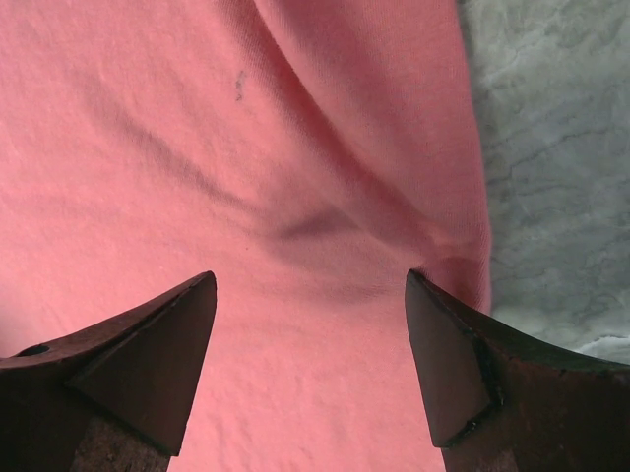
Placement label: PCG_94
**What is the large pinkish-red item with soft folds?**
It appears to be a piece of fabric, such as a cloth or garment.

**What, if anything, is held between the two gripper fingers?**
Nothing appears to be held between the gripper fingers, which are open.

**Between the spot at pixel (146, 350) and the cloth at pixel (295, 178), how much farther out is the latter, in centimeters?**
Around 5.9 cm, I think.

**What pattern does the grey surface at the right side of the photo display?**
Marble-like veining

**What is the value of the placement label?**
The value of the placement label is PCG_94.

